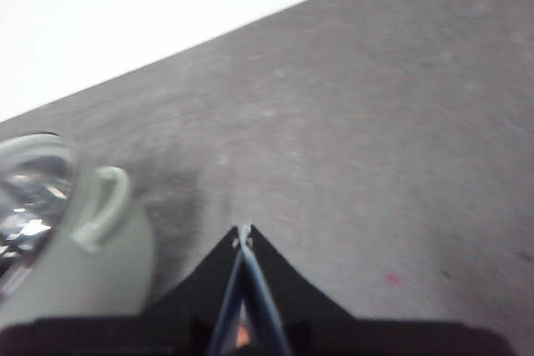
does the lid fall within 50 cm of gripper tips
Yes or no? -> Yes.
